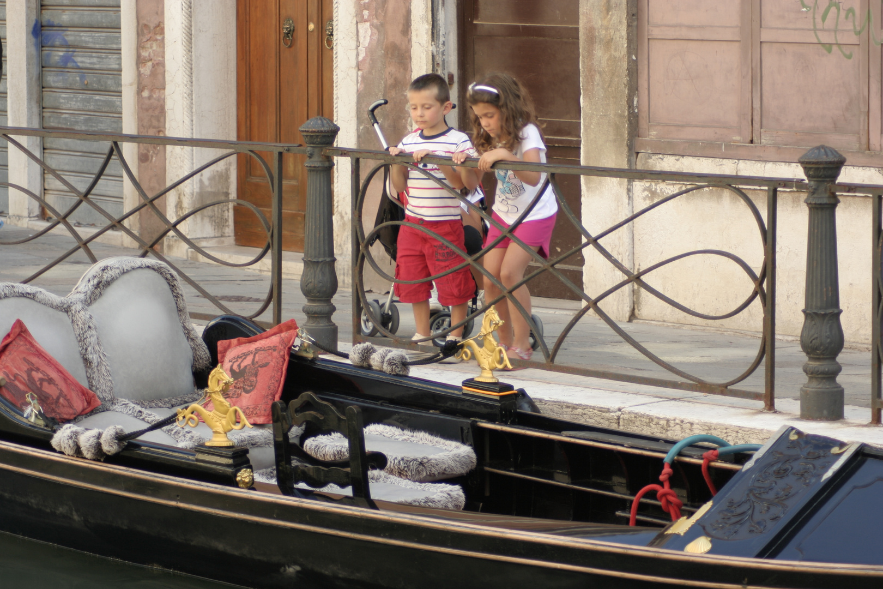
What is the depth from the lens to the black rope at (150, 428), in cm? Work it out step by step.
Edge pixels: (118, 441), (177, 416)
Physical size across the view ≈ 20.1 cm
Size in pixels = √((177 - 118)² + (441 - 416)²) = 64 px
Focal length ≈ 2580 px
Distance = focal length · physical size / size in pixels = 2580 · 20.1 / 64 = 810.3 cm
